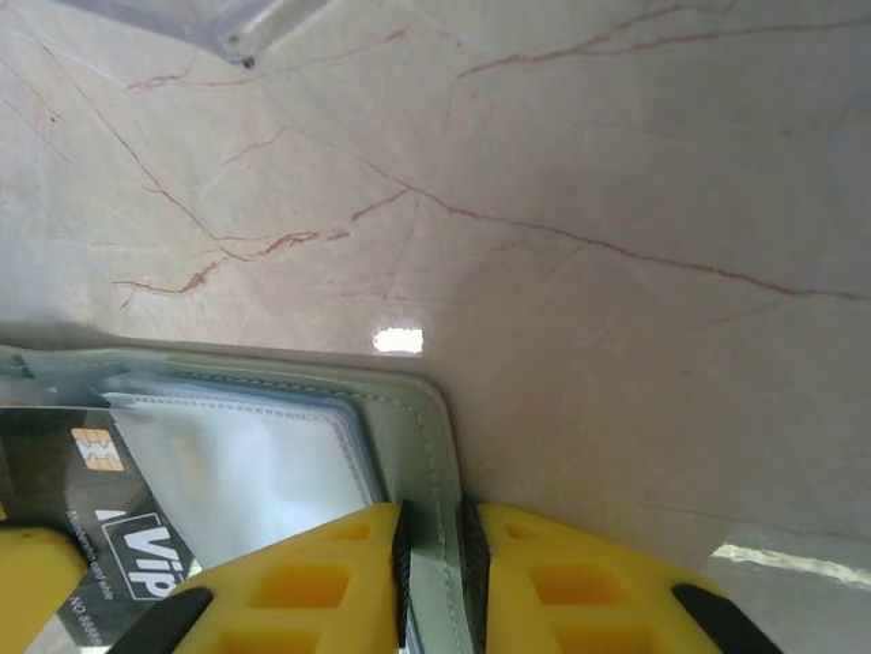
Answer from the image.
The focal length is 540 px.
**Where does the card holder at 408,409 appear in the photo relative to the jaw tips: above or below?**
In the photo, the card holder at 408,409 is above the jaw tips.

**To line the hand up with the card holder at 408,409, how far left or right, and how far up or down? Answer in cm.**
0.5 cm left and 2.5 cm up should do it.

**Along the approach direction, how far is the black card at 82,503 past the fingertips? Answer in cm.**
About 2.1 cm, forward only.

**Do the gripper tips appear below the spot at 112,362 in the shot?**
Yes.

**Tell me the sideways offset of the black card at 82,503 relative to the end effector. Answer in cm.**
It's 7.9 cm left.

